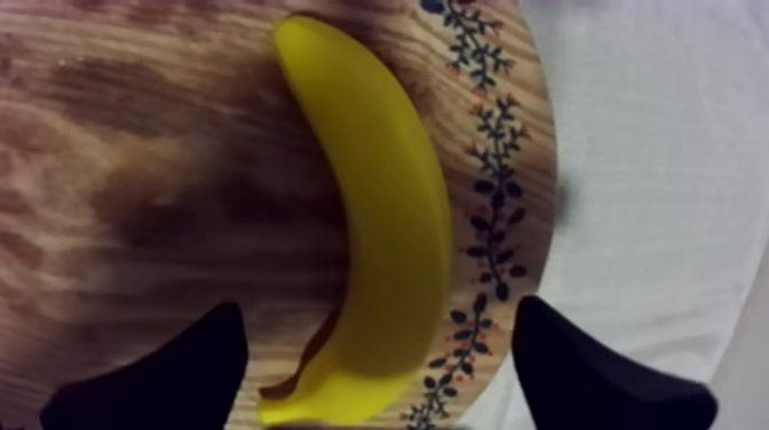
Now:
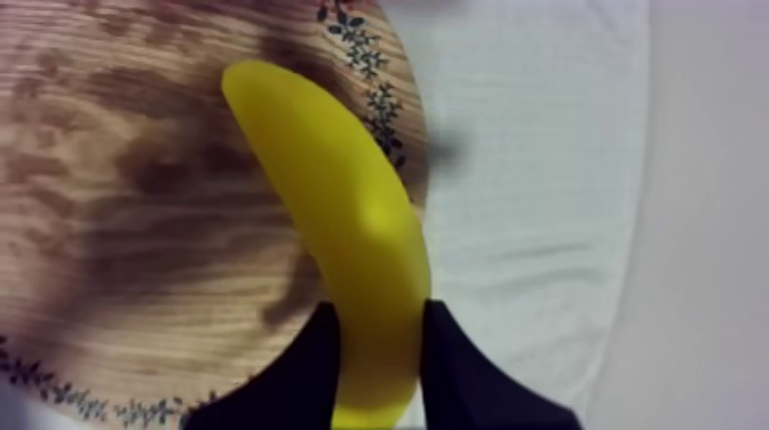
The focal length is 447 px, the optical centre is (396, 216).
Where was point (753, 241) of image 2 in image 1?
out of view
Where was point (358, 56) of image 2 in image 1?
[468, 52]
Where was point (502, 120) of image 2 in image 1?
[647, 156]
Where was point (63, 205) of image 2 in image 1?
[29, 253]
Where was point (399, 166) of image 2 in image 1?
[515, 223]
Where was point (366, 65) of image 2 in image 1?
[479, 67]
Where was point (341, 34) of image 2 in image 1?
[442, 15]
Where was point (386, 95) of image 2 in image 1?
[506, 116]
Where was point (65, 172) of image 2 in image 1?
[28, 210]
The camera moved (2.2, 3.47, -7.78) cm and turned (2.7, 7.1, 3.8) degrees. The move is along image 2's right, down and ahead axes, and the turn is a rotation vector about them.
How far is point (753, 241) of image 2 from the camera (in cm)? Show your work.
Match in image 1: out of view, so can't triangulate
Estimated depth: about 27.3 cm
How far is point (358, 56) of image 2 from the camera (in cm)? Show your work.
Match in image 1: (468, 52)
Lens distortion: too large to triangulate
Estimated depth: about 21.6 cm
